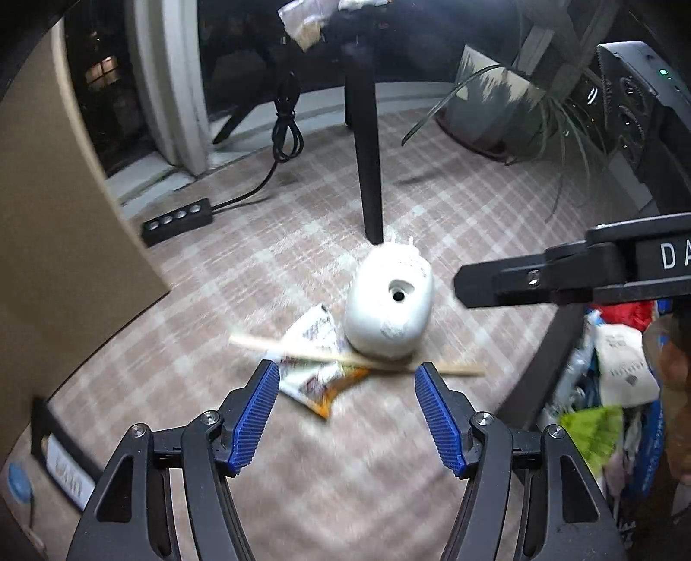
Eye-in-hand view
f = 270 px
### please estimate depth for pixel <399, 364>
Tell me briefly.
Roughly 7.5 inches.

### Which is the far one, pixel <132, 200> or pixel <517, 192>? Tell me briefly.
Pixel <517, 192> sits farther back.

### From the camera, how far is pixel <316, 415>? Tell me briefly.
It's 6.9 inches away.

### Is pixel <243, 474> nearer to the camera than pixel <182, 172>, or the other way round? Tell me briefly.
Pixel <243, 474> is the nearer one.

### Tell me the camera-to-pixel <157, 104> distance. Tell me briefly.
Maybe 6.5 inches.

